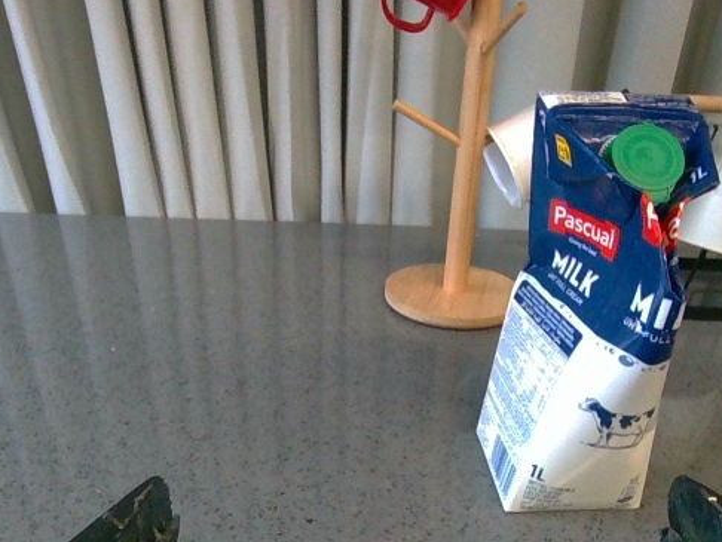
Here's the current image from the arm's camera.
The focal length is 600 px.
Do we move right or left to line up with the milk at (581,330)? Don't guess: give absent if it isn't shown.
right
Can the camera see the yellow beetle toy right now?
no
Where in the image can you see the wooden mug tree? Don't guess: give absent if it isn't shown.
(465,174)
